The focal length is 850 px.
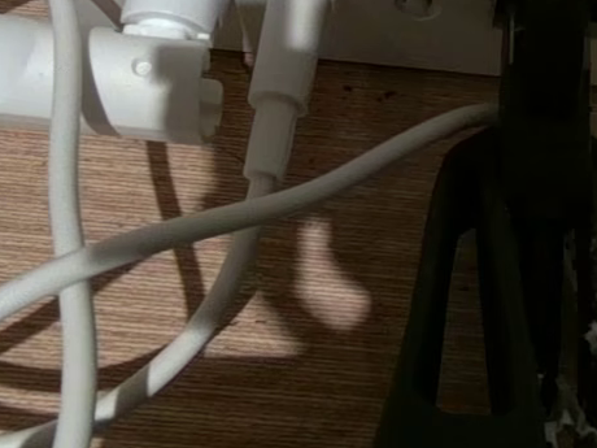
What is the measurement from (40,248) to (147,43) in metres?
0.038

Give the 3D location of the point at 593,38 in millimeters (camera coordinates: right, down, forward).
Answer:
(42, -27, 115)

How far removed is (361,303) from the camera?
0.405ft

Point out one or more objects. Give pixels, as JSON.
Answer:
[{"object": "ethernet cable", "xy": [380, 166]}]

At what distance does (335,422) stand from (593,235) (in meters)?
0.046

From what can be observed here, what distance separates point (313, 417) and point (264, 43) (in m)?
0.051

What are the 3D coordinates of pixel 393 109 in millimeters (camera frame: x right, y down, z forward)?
(15, -18, 133)

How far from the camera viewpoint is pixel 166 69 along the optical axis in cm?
10.9

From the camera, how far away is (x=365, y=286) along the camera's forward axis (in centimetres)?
12.4

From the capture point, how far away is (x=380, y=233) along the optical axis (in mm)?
126

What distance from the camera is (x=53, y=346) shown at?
12.7 cm

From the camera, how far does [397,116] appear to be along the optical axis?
0.133 meters

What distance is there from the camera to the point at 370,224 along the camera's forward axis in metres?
0.127

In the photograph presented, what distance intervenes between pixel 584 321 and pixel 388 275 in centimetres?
4.0

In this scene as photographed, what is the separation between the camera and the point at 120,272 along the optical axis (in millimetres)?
130
